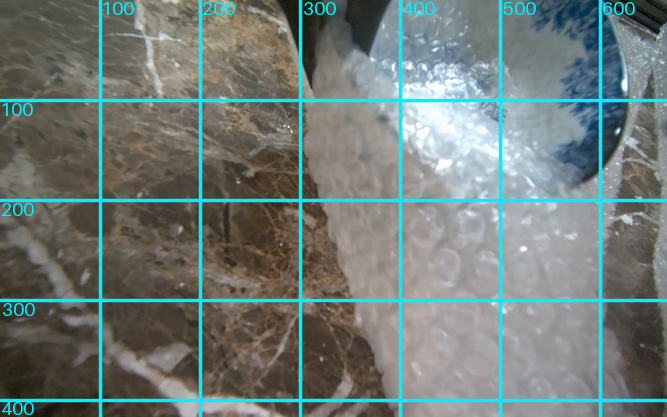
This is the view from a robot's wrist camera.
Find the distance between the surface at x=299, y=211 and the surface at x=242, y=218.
2.5 cm
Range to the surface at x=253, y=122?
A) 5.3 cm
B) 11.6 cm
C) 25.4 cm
B
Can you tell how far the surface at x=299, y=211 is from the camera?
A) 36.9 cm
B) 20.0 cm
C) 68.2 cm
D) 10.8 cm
D
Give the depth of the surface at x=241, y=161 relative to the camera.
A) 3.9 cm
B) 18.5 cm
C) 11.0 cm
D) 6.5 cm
C
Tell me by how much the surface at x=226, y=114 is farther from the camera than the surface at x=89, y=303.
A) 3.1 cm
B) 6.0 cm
A
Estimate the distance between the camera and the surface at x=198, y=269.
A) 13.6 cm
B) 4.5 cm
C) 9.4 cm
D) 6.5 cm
C
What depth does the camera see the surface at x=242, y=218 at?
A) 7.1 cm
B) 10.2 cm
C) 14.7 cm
B
